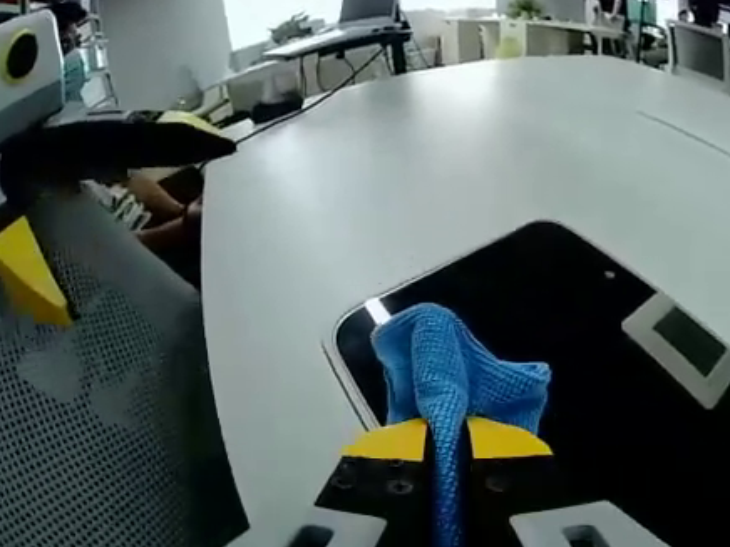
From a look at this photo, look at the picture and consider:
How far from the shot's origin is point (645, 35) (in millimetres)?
2439

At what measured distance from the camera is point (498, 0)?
3758mm

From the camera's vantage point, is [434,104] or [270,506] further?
[434,104]

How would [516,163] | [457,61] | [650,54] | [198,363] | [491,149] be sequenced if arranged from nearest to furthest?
[198,363]
[516,163]
[491,149]
[650,54]
[457,61]

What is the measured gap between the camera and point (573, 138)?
0.308m

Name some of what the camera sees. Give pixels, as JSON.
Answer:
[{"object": "dark rectangular mirror", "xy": [660, 408]}]

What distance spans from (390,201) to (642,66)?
1087mm

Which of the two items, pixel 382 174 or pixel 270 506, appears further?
pixel 382 174

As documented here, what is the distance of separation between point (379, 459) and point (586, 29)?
426.8 centimetres

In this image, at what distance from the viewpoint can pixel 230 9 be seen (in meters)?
2.954

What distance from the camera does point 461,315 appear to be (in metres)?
0.168

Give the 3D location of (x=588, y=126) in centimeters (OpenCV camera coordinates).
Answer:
(26.1, -17.9, 33.3)

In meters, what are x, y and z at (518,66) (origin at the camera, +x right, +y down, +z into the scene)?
(0.335, -0.485, 0.657)

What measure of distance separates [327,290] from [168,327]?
0.114 m

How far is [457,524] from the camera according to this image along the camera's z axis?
0.073m

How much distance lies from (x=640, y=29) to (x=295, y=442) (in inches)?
171.99

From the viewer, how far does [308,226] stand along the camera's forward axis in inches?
10.40

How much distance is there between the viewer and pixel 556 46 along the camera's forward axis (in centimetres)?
298.0
